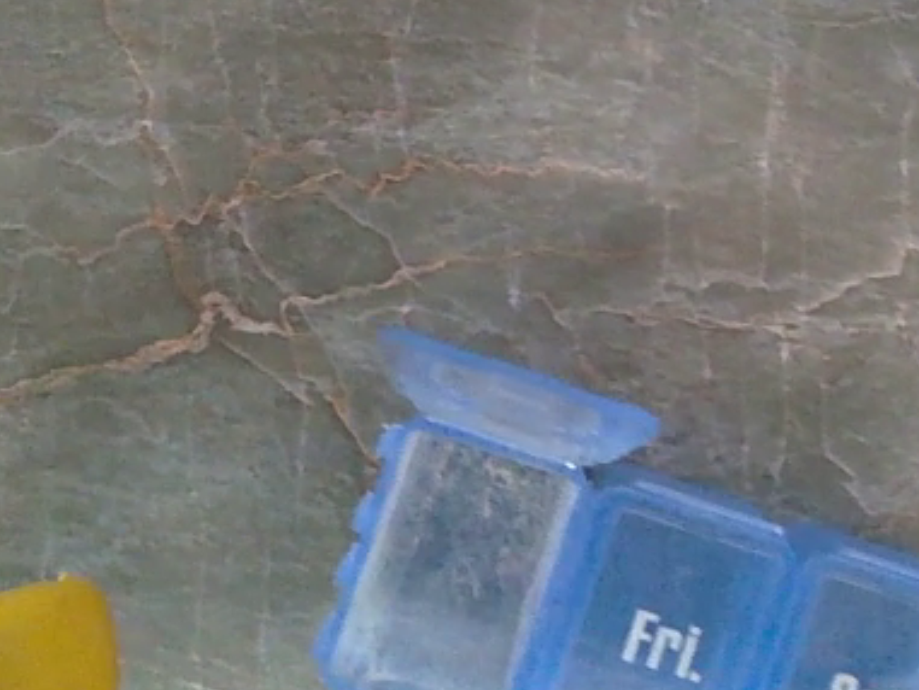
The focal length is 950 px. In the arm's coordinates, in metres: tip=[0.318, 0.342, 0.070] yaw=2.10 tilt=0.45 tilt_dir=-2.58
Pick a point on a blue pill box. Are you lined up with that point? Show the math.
Blue pill box: at (683, 650)
Going straight down, the gripper lands at: (585, 540)
Error right in the image ≈ 0.013 m
Error up in the image ≈ -0.013 m
Image right, in the arm's axes = (cos(yaw), sin(yaw)) = (cos(2.10), sin(2.10)) = (-0.505, 0.863)
Image up, in the arm's axes = (-sin(yaw), cos(yaw)) = (-0.863, -0.505)
Move = error right × image right + error up × image up = 0.013 × (-0.505, 0.863) + (-0.013) × (-0.863, -0.505) = (0.005, 0.018) m
Goal = tip + move = (0.318, 0.342) + (0.005, 0.018) = (0.323, 0.360) m
Distance to move = √(0.005² + 0.018²) = 0.019 m
Lined up (within 0.02 m)? 0.019 < 0.02, so yes
